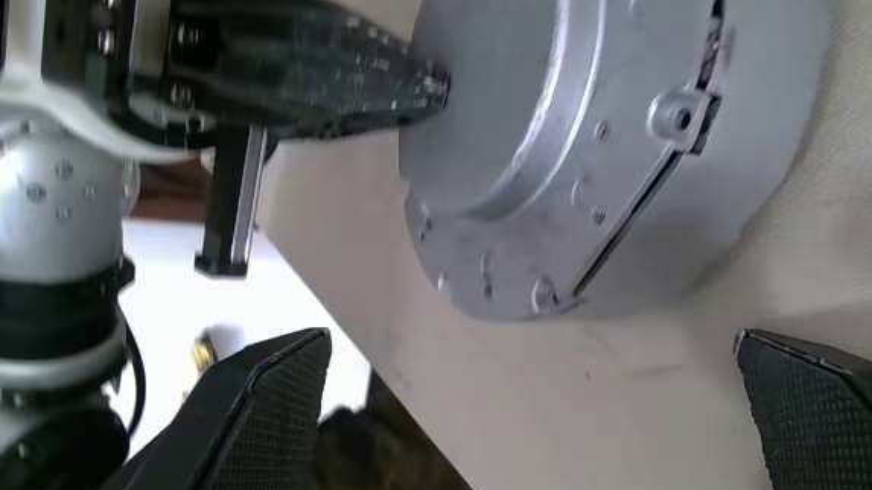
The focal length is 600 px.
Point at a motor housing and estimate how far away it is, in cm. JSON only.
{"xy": [731, 155], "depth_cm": 9.3}
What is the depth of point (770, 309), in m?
0.105
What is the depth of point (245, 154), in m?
0.167
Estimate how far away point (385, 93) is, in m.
0.125
